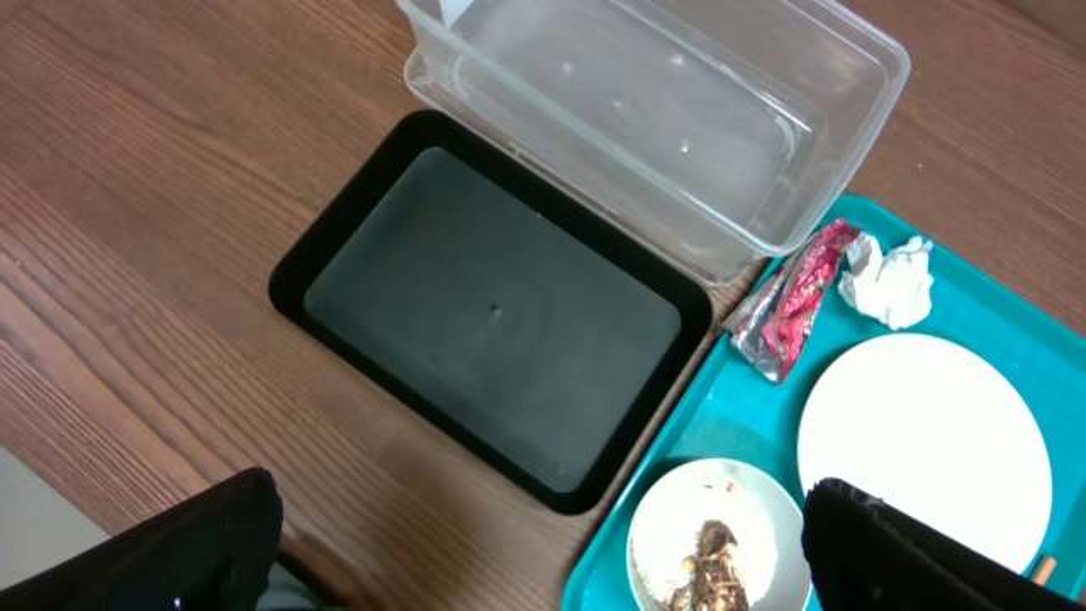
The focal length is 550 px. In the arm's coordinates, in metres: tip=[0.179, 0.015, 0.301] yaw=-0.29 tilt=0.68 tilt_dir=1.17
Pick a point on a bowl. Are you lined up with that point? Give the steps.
Bowl: at (715, 489)
Spot straight below the gripper: (505, 446)
Gap right in the image ≈ 0.146 m
Gap up in the image ≈ -0.028 m
Image right, in the arm's axes = (cos(yaw), sin(yaw)) = (cos(-0.29), sin(-0.29)) = (0.958, -0.286)
Image up, in the arm's axes = (-sin(yaw), cos(yaw)) = (0.286, 0.958)
Move = gap right × image right + gap up × image up = 0.146 × (0.958, -0.286) + (-0.028) × (0.286, 0.958) = (0.132, -0.069) m
Target = tip + move = (0.179, 0.015) + (0.132, -0.069) = (0.311, -0.054) m
Length of the move = √(0.132² + (-0.069)²) = 0.149 m
Lined up (within 0.02 m)? 0.149 ≥ 0.02, so no
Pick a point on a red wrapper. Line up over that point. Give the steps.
Red wrapper: at (771, 323)
Spot straight below the gripper: (505, 446)
Gap right in the image ≈ 0.189 m
Gap up in the image ≈ 0.089 m
Image right, in the arm's axes = (cos(yaw), sin(yaw)) = (cos(-0.29), sin(-0.29)) = (0.958, -0.286)
Image up, in the arm's axes = (-sin(yaw), cos(yaw)) = (0.286, 0.958)
Move = gap right × image right + gap up × image up = 0.189 × (0.958, -0.286) + 0.089 × (0.286, 0.958) = (0.207, 0.031) m
Target = tip + move = (0.179, 0.015) + (0.207, 0.031) = (0.386, 0.046) m
Length of the move = √(0.207² + 0.031²) = 0.209 m
Lined up to begin with (within 0.02 m)? 0.209 ≥ 0.02, so no
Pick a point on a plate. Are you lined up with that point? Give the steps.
Plate: at (918, 426)
Spot straight below the gripper: (505, 446)
Gap right in the image ≈ 0.307 m
Gap up in the image ≈ 0.016 m
Image right, in the arm's axes = (cos(yaw), sin(yaw)) = (cos(-0.29), sin(-0.29)) = (0.958, -0.286)
Image up, in the arm's axes = (-sin(yaw), cos(yaw)) = (0.286, 0.958)
Move = gap right × image right + gap up × image up = 0.307 × (0.958, -0.286) + 0.016 × (0.286, 0.958) = (0.299, -0.072) m
Target = tip + move = (0.179, 0.015) + (0.299, -0.072) = (0.478, -0.057) m
Length of the move = √(0.299² + (-0.072)²) = 0.308 m
Lined up (within 0.02 m)? 0.308 ≥ 0.02, so no
